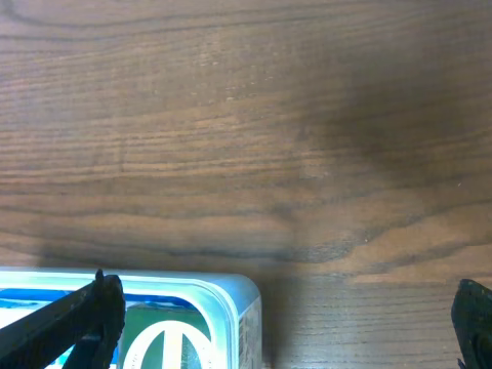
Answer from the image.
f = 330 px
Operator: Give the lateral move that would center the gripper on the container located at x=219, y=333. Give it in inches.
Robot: Left 1.3 inches
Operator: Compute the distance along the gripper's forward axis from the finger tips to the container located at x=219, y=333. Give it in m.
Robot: 0.045 metres
